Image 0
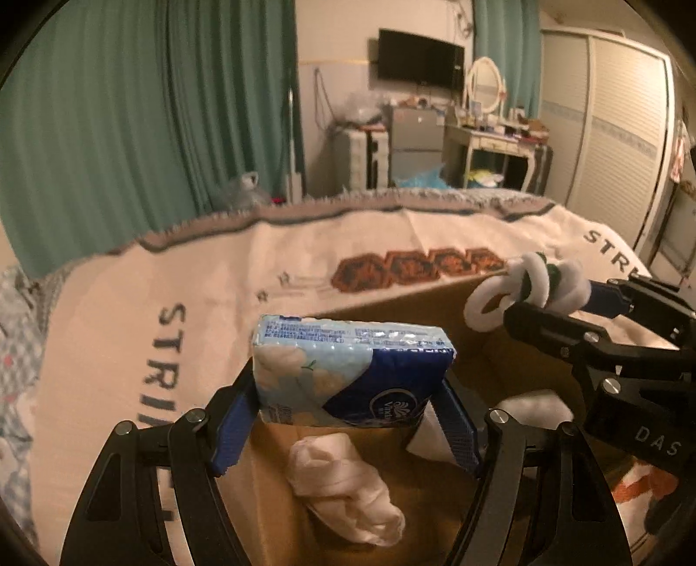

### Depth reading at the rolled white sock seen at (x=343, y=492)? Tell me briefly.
Close to 5.6 in.

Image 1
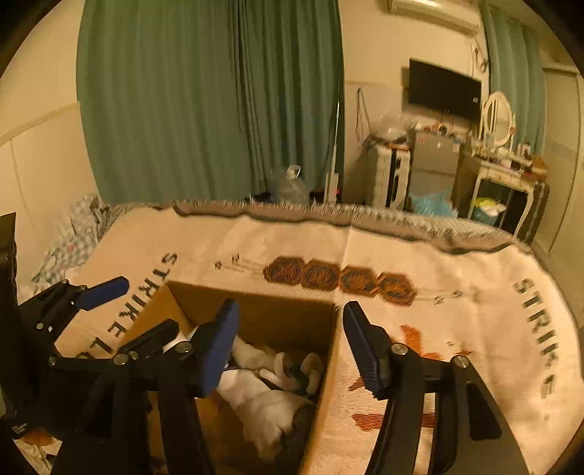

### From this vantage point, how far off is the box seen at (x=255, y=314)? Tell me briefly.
Looks like 9.5 in.

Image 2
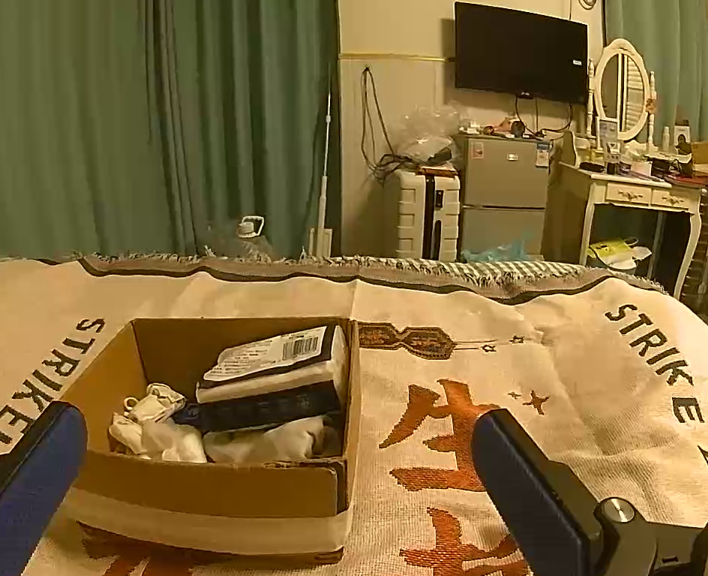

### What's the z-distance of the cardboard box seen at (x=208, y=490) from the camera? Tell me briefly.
9.7 in or so.

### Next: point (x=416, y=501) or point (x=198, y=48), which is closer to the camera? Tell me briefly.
Going with point (x=416, y=501).

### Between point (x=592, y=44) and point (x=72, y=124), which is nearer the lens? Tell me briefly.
Should be point (x=72, y=124).

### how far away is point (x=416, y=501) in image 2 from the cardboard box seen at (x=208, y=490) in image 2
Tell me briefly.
My estimate is 7.0 in.

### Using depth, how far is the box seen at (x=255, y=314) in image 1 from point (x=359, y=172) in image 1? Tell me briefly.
Close to 74.6 in.

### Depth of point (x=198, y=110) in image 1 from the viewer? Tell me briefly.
It's 47.4 in away.

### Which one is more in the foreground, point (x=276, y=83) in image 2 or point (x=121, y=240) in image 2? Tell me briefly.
Pretty sure it's point (x=121, y=240) in image 2.

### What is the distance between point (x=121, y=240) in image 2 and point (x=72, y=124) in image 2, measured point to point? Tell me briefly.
~22.0 in

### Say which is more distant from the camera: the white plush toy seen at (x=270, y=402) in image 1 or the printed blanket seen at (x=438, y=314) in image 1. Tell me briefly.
The printed blanket is farther.

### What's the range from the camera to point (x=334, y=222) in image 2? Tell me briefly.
Its depth is about 89.3 in.

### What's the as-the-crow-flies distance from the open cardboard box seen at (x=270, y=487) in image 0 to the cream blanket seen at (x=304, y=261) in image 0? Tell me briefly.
Somewhere around 11.4 in.

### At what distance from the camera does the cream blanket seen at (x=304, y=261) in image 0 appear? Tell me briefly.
The cream blanket seen at (x=304, y=261) in image 0 sits about 14.1 in away.

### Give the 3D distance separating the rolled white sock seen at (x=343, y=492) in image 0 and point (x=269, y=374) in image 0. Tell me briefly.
approx 4.8 in

